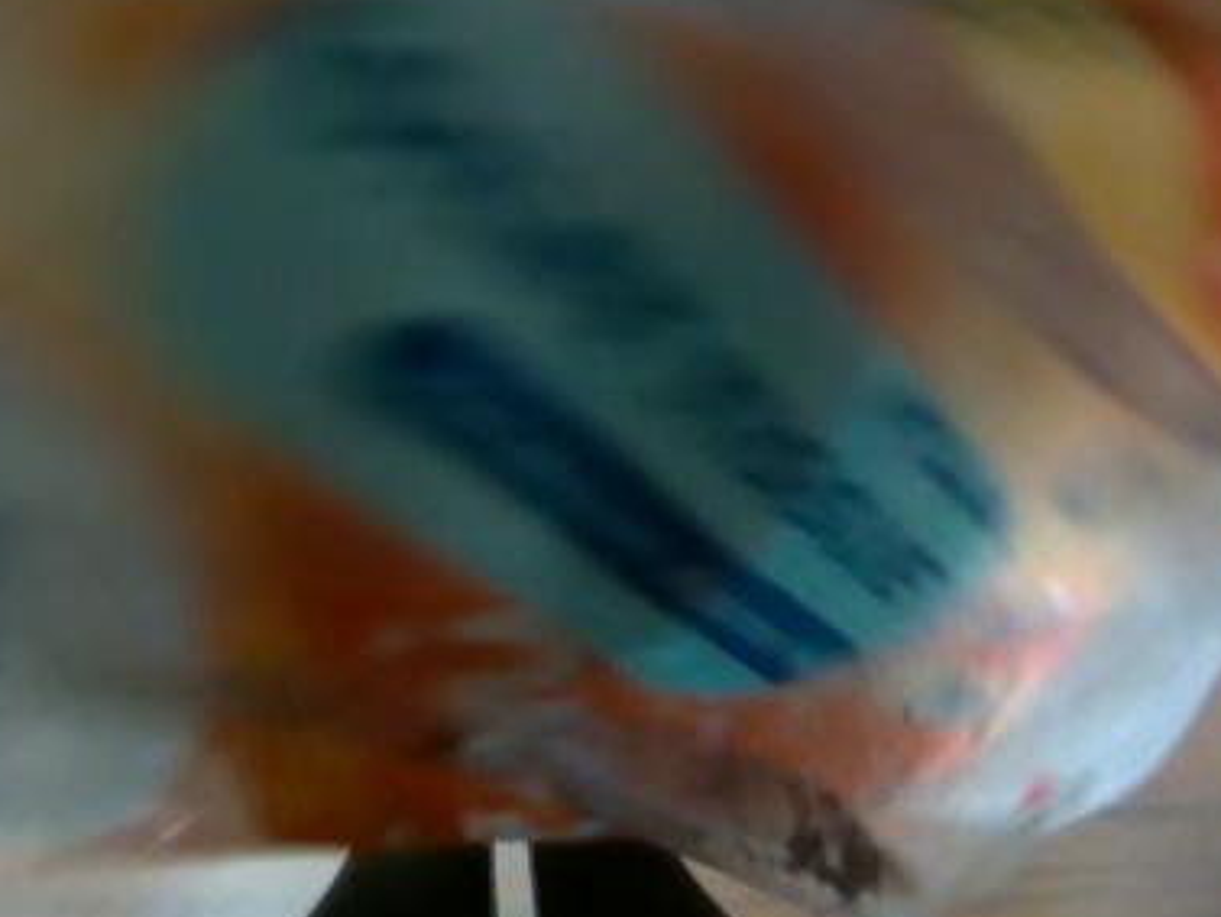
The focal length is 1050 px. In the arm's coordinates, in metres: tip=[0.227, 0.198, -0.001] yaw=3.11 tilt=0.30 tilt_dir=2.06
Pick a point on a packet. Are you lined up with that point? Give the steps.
Packet: at (354, 338)
Spot straight below the gripper: (461, 661)
Error right in the picture ≈ -0.008 m
Error up in the picture ≈ 0.038 m
Picture right, in the arm's axes = (cos(yaw), sin(yaw)) = (cos(3.11), sin(3.11)) = (-1.000, 0.032)
Picture up, in the arm's axes = (-sin(yaw), cos(yaw)) = (-0.032, -1.000)
Move = error right × picture right + error up × picture up = -0.008 × (-1.000, 0.032) + 0.038 × (-0.032, -1.000) = (0.007, -0.038) m
New position = tip + move = (0.227, 0.198) + (0.007, -0.038) = (0.234, 0.160) m
Length of the move = √(0.007² + (-0.038)²) = 0.039 m
Lined up (within 0.02 m)? 0.039 ≥ 0.02, so no
